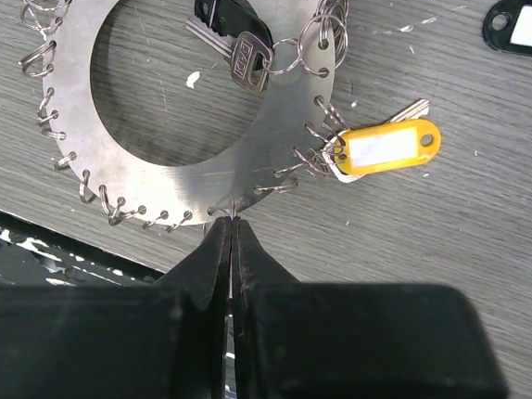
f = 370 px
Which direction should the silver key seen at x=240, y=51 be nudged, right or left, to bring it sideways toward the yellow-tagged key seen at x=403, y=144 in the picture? right
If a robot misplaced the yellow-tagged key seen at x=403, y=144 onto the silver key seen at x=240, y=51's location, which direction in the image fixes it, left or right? right
